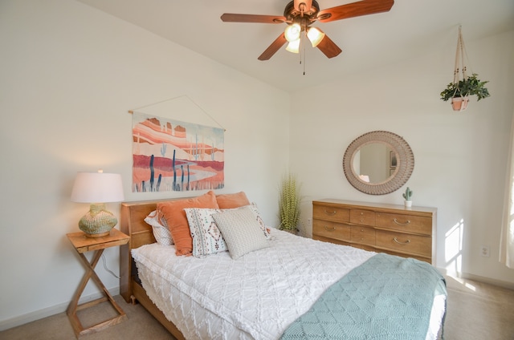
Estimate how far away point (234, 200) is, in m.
2.59
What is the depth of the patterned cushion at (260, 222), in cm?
233.8
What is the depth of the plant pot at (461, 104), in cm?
229.5
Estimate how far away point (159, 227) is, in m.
2.15
